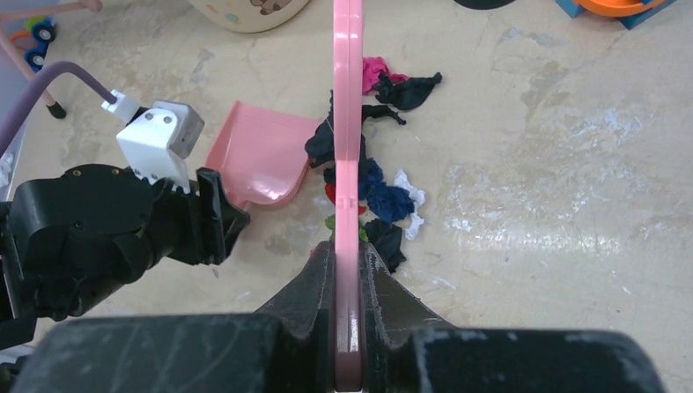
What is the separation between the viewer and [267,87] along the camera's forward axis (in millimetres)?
530

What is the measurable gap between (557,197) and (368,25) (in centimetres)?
31.5

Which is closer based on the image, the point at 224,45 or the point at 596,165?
the point at 596,165

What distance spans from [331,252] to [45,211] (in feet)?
0.613

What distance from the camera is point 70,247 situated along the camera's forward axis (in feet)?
0.764

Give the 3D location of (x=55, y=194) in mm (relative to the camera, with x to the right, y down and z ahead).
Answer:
(-171, -1, 225)

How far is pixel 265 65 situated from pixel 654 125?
46.5cm

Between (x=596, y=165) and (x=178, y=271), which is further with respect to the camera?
(x=178, y=271)

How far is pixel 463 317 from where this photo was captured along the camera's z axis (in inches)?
15.45

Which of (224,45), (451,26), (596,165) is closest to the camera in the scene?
(596,165)

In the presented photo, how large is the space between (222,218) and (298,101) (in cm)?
20.6

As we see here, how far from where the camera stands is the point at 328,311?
0.088m

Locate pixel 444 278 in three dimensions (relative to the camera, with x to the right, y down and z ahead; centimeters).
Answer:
(10.5, 8.8, 40.6)

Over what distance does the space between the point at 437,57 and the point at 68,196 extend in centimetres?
39.9

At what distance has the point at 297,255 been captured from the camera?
1.520 feet

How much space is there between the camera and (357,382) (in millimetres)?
102

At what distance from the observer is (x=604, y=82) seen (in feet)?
1.308

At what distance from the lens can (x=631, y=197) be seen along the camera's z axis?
368mm

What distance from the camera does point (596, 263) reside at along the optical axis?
0.366 m

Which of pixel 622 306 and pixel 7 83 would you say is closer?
pixel 622 306

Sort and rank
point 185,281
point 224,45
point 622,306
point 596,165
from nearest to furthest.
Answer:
point 622,306 → point 596,165 → point 185,281 → point 224,45

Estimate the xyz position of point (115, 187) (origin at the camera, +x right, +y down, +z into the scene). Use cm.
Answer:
(-15.0, -0.6, 25.0)

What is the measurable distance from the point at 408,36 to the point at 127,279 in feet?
1.334
